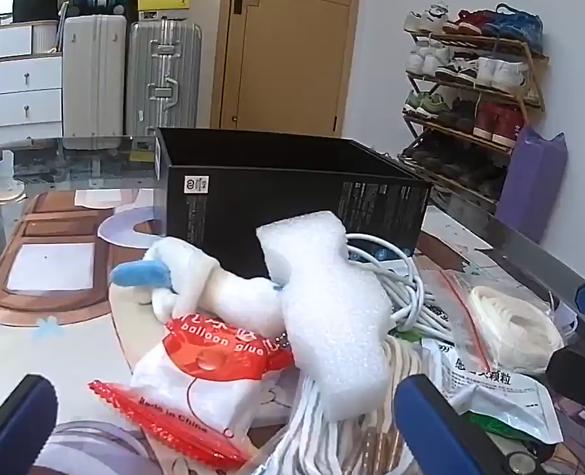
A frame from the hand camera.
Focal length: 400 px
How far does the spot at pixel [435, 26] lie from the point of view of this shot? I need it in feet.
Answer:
About 5.2 feet
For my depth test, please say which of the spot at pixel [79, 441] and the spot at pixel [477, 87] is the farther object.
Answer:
The spot at pixel [477, 87]
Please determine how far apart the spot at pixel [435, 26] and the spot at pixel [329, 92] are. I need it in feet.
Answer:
About 3.8 feet
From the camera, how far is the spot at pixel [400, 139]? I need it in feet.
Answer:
About 7.7 feet
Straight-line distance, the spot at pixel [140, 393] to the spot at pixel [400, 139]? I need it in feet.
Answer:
About 7.9 feet
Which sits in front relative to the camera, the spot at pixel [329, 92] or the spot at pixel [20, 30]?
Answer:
The spot at pixel [20, 30]
